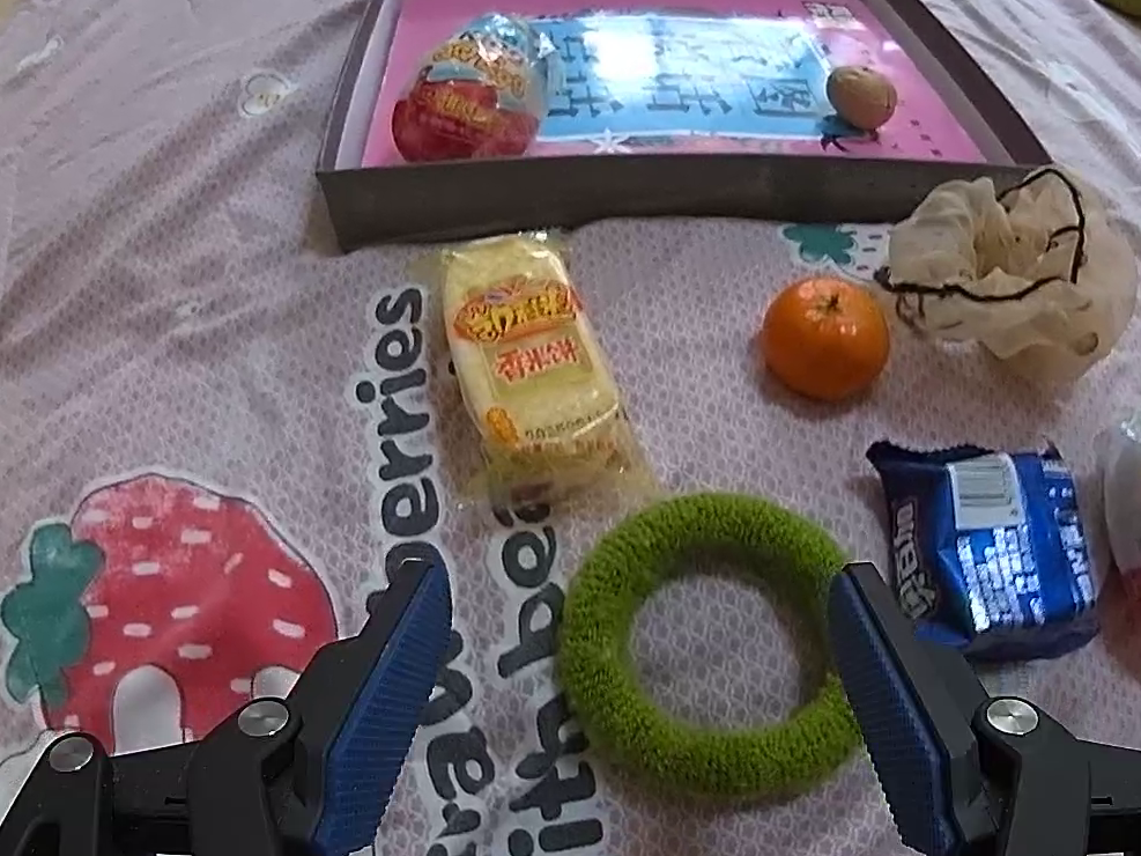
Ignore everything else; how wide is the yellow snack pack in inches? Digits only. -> 1.5
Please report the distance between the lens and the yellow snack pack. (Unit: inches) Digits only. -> 7.1
